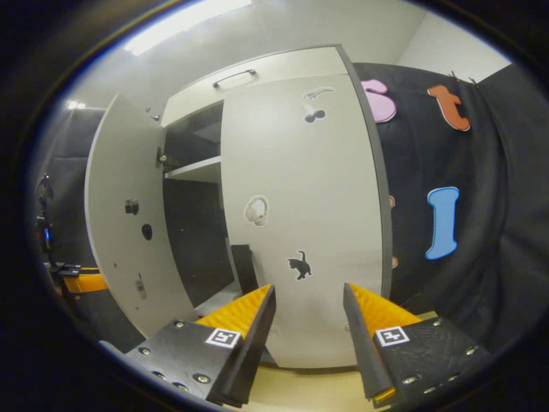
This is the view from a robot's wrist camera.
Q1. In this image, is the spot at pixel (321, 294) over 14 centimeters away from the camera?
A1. Yep.

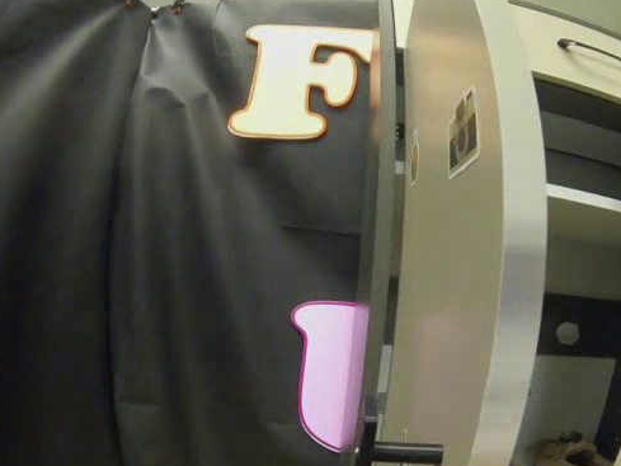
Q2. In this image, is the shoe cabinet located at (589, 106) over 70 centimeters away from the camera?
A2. Nope.

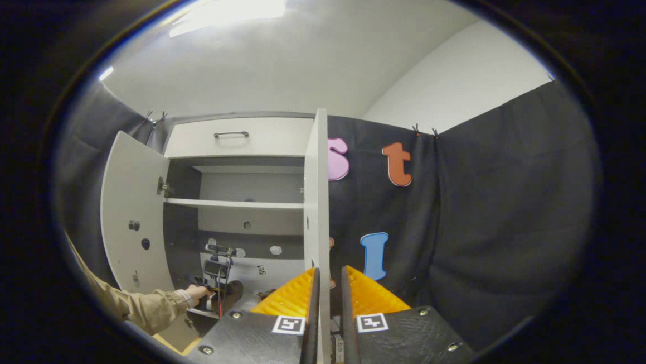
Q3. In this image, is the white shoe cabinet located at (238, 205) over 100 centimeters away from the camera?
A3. Nope.

